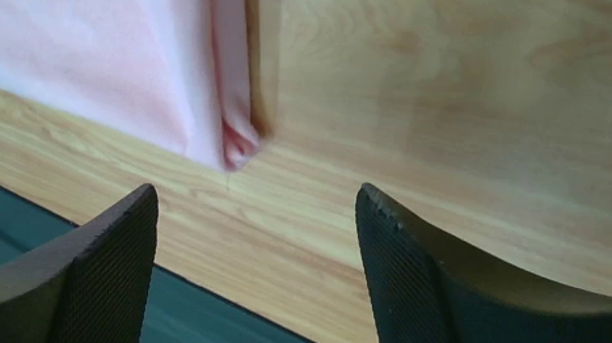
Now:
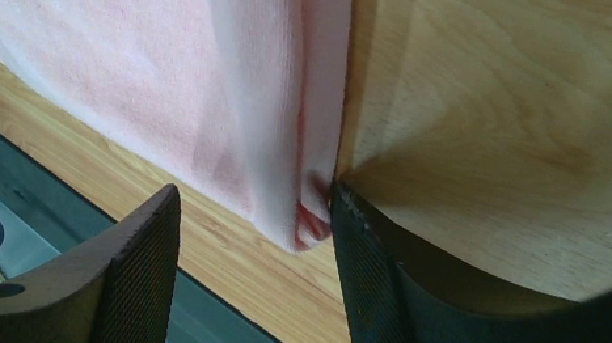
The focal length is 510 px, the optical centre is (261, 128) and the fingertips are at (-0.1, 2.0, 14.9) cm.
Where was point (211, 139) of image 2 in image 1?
[146, 86]
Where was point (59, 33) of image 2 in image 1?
[4, 13]
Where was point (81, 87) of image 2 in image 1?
[26, 61]
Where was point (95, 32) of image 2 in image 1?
[37, 6]
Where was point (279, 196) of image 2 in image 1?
[207, 122]
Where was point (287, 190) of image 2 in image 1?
[211, 111]
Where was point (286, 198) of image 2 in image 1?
[213, 122]
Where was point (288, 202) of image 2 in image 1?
[215, 125]
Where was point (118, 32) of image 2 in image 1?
[58, 3]
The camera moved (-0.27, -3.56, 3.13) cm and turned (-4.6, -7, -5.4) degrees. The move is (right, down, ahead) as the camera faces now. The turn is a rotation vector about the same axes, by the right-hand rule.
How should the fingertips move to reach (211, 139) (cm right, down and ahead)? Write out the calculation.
Same point in image 1: (146, 86)
Lens distortion: small
With the camera's turn undone = (146, 86) rotated by (4.6, 7, 5.4) degrees = (215, 38)
Shift in y = 38 − 139 = -101 px
Pixels from centre = 38 − 128 = -90 px
Depth = (focal length × move down − pixels from centre × move ahead) ÷ shift = (510 × (-3.56) − (-90) × 3.13) ÷ (-101) = (-1815.6 − (-281.7)) ÷ (-101) = -1533.9 ÷ (-101) = 15.2 cm
Right of the camera = (x − centre x) × depth ÷ focal length = (211 − 261) × 15.2 ÷ 510 = -1.5 cm
Down from the camera = (y − centre y) × depth ÷ focal length = (139 − 128) × 15.2 ÷ 510 = 0.3 cm
Offset = (right, down, depth) − fingertips = (-1.5, 0.3, 15.2) − (-0.1, 2.0, 14.9) = (-1.4, -1.7, 0.3) cm
Between the fingers? maybe
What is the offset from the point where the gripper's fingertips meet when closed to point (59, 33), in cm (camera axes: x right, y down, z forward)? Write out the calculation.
Same point in image 1: (4, 13)
Lens distortion: small
With the camera's turn undone = (4, 13) rotated by (4.6, 7, 5.4) degrees = (86, -44)
Shift in y = -44 − 33 = -77 px
Pixels from centre = -44 − 128 = -172 px
Depth = (focal length × move down − pixels from centre × move ahead) ÷ shift = (510 × (-3.56) − (-172) × 3.13) ÷ (-77) = (-1815.6 − (-538.36)) ÷ (-77) = -1277.24 ÷ (-77) = 16.6 cm
Right of the camera = (x − centre x) × depth ÷ focal length = (59 − 261) × 16.6 ÷ 510 = -6.6 cm
Down from the camera = (y − centre y) × depth ÷ focal length = (33 − 128) × 16.6 ÷ 510 = -3.1 cm
Offset = (right, down, depth) − fingertips = (-6.6, -3.1, 16.6) − (-0.1, 2.0, 14.9) = (-6.5, -5.1, 1.7) cm
Between the fingers? no
